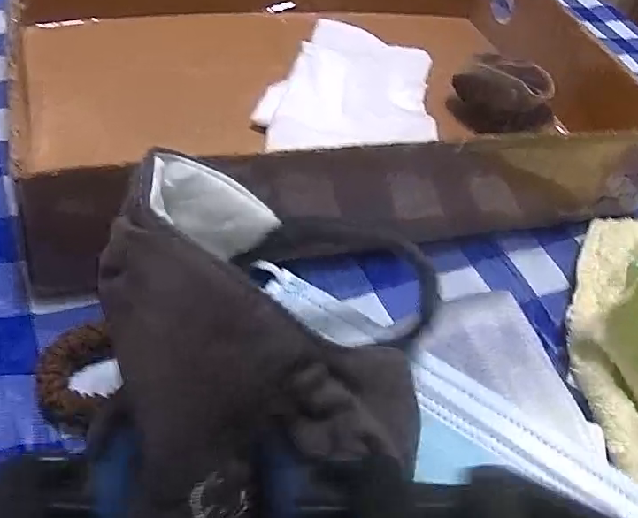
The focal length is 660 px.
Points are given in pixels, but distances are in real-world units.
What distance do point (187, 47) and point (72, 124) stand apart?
0.10m

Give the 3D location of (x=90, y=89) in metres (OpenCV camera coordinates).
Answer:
(-0.119, -0.091, 0.328)

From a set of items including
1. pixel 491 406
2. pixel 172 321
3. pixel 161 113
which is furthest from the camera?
pixel 161 113

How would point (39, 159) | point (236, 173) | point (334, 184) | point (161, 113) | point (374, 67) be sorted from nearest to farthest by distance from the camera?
point (236, 173) < point (334, 184) < point (39, 159) < point (161, 113) < point (374, 67)

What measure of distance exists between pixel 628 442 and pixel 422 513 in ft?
0.64

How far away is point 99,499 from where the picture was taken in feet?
0.29

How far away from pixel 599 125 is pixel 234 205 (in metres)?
0.30

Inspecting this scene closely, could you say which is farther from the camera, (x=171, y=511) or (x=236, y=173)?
(x=236, y=173)

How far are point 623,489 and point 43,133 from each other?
28.9 cm

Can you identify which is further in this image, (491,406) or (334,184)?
(334,184)

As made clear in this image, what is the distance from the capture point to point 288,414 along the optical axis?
136mm

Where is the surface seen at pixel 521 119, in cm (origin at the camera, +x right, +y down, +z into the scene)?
(11.9, -8.0, 36.6)

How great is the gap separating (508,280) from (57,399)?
0.21 metres

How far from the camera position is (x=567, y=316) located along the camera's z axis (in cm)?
28.4

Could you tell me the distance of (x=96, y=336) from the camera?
0.23m

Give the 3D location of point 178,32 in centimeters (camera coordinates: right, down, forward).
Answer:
(-8.2, -13.9, 38.0)

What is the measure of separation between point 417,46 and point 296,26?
84 millimetres

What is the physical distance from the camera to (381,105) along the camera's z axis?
34.7 centimetres

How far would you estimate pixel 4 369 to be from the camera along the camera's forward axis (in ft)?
0.71

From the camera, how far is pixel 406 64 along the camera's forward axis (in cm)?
39.4

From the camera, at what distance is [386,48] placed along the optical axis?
1.327ft

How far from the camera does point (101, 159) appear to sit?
296 mm

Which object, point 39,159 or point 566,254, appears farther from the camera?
point 566,254
